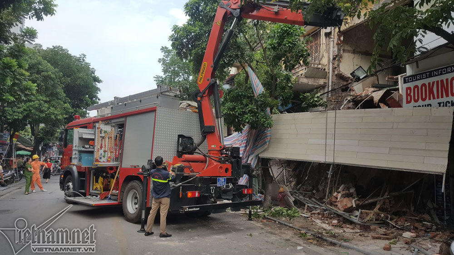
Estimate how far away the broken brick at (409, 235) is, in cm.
687.1
